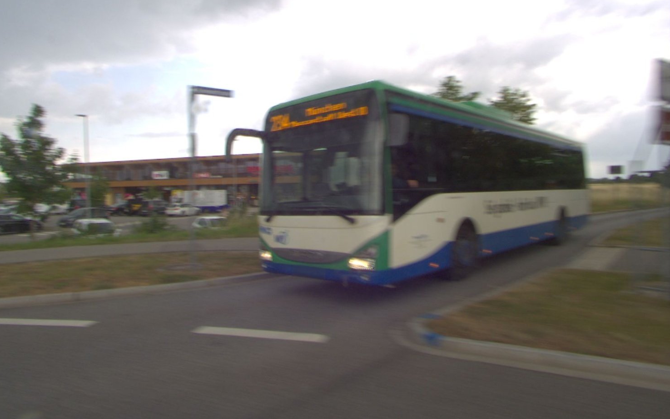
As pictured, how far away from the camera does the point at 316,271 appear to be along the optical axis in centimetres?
654

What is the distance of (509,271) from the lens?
28.6 feet

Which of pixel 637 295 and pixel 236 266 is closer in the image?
pixel 637 295

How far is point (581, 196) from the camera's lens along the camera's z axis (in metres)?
13.9

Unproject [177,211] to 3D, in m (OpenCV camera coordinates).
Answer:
(-16.98, 0.19, 47.11)

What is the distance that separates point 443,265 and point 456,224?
75 centimetres

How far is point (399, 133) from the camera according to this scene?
603 cm

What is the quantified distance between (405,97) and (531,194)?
215 inches

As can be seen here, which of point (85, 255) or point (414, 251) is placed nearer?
point (414, 251)

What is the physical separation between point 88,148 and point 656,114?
35.1m

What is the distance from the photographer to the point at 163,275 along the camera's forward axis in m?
8.06

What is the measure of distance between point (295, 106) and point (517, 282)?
15.0 ft

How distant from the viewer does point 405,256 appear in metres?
6.28

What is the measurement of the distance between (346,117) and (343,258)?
1.94 metres

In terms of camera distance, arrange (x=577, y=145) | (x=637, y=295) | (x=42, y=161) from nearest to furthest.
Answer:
(x=637, y=295) < (x=577, y=145) < (x=42, y=161)

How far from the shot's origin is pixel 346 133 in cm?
628

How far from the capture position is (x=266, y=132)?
295 inches

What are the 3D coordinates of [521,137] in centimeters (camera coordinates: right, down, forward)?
(410, -155, 1008)

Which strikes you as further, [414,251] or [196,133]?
[196,133]

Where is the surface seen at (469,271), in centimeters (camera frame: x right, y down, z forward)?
(231, 103, 791)

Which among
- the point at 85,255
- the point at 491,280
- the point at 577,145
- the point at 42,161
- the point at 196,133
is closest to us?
the point at 491,280

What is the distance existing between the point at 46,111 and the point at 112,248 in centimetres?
848

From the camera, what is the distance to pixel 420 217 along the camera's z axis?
6595mm
